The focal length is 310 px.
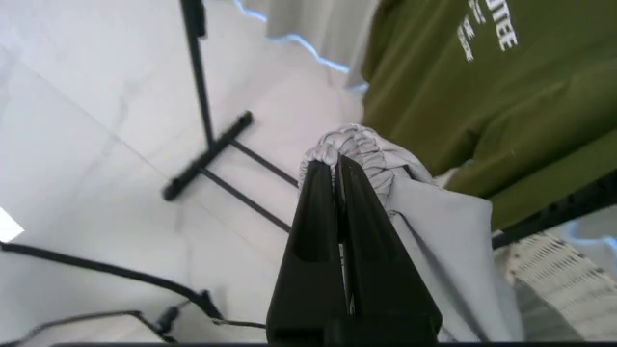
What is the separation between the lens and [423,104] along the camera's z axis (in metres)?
0.437

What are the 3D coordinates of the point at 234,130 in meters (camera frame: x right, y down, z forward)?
(-0.243, -0.148, 1.066)

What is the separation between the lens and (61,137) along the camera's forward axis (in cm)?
98.2

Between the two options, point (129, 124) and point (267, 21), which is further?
point (267, 21)

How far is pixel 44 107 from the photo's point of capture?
40.35 inches

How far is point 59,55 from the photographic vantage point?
1.141 metres

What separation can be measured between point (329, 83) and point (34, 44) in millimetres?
1119

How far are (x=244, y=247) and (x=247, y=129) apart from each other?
42.5 centimetres

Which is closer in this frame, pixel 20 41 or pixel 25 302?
pixel 25 302

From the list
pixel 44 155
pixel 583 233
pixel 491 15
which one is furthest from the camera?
pixel 583 233

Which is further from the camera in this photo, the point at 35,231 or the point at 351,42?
the point at 351,42

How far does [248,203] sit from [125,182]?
376mm

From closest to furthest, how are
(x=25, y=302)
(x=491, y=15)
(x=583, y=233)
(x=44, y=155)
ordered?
(x=491, y=15)
(x=25, y=302)
(x=44, y=155)
(x=583, y=233)

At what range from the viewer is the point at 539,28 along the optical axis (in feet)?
0.896

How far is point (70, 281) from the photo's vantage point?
0.789 m

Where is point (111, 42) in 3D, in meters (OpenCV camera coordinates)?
(-0.762, -0.513, 1.210)

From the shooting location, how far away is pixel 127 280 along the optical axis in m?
0.816

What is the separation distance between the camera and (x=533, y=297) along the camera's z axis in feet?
2.192

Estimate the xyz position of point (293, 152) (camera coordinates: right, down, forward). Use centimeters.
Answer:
(-4.4, -7.4, 109.9)

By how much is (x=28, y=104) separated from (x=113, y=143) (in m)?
0.322

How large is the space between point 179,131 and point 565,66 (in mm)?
1041

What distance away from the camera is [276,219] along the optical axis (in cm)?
96.1

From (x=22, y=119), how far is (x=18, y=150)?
0.413 feet
